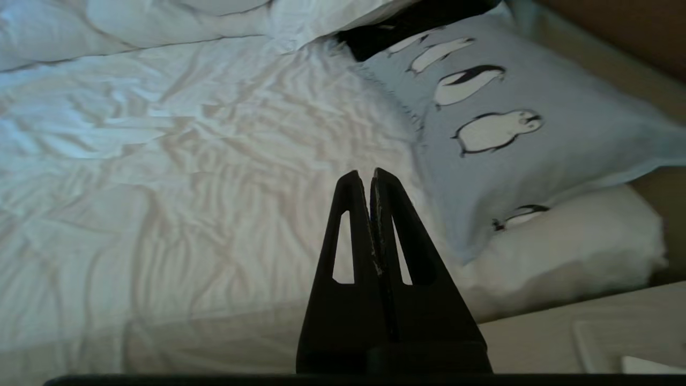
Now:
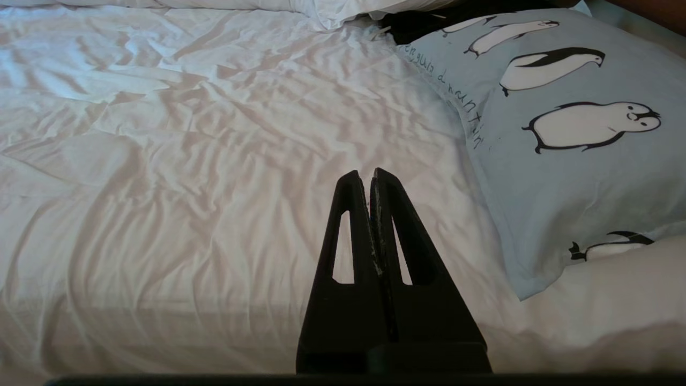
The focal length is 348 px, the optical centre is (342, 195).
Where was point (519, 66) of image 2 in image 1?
[445, 84]
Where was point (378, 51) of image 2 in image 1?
[338, 66]
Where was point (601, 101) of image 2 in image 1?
[502, 110]
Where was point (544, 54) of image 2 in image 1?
[463, 73]
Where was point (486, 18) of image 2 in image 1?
[421, 37]
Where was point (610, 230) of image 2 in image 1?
[517, 206]
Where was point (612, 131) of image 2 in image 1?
[510, 134]
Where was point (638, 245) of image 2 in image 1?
[538, 213]
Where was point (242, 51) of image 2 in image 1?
[219, 85]
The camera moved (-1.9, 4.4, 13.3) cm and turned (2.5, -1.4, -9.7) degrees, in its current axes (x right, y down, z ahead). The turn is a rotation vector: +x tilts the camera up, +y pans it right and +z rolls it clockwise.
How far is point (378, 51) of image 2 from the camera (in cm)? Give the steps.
Same point in image 1: (338, 66)
Lens distortion: small
With the camera's turn undone = (338, 66) rotated by (-2.5, 1.4, 9.7) degrees = (367, 85)
Parallax in y = 85 − 51 = 34 px
Pixels from centre = 85 − 195 = -110 px
Depth = (focal length × move down − pixels from centre × move ahead) / parallax = (348 × 4.4 − (-110) × 13.3) / 34 = (1531.2 − (-1463)) / 34 = 2994.2 / 34 = 88.1 cm
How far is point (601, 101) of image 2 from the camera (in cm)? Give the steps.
Same point in image 1: (502, 110)
Lens distortion: small
With the camera's turn undone = (502, 110) rotated by (-2.5, 1.4, 9.7) degrees = (522, 154)
Parallax in x = 522 − 601 = -79 px
Pixels from centre = 522 − 342 = 180 px
Depth = (focal length × move right − pixels from centre × move ahead) / parallax = (348 × (-1.9) − 180 × 13.3) / (-79) = (-661.2 − 2394) / (-79) = -3055.2 / (-79) = 38.7 cm
